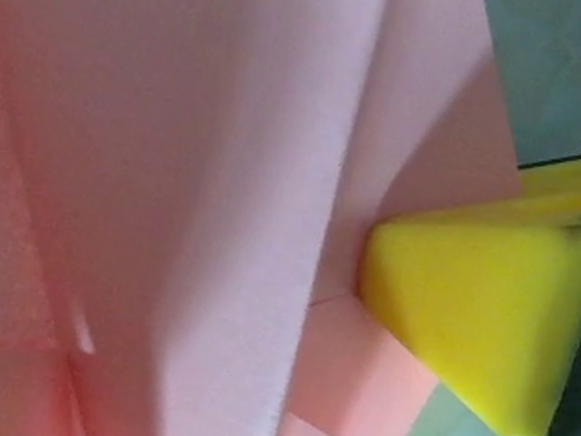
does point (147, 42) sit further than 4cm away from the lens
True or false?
True.

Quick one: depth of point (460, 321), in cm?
~10.6cm.

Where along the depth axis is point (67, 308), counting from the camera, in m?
~0.102m.

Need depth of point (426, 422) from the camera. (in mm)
~157mm.

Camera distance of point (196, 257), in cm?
~10.2cm.

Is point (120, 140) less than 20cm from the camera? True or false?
True.

